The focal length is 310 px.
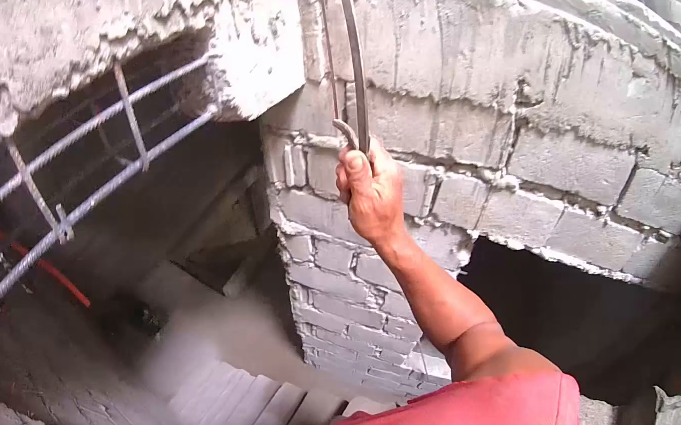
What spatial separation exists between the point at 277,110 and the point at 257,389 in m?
1.74

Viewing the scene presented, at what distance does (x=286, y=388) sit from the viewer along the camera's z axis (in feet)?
5.45

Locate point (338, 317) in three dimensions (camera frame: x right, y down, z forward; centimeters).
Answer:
(0.1, 57.5, 162.8)

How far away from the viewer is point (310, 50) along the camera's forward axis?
0.71 meters

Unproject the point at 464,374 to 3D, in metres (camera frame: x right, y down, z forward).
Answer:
(0.139, 0.174, 0.281)

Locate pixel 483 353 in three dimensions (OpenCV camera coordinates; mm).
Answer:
(165, 159, 296)

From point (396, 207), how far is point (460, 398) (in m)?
0.21

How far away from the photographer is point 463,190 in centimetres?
83.4

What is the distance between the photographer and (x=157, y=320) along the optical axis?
100.90 inches

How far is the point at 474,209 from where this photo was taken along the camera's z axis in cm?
85.3

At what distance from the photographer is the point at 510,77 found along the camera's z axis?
588 mm

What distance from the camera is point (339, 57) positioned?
695mm

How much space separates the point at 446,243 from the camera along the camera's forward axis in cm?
99.9

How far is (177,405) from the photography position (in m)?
1.69

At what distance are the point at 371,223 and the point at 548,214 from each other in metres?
0.74

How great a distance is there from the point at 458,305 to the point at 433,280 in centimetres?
5.6
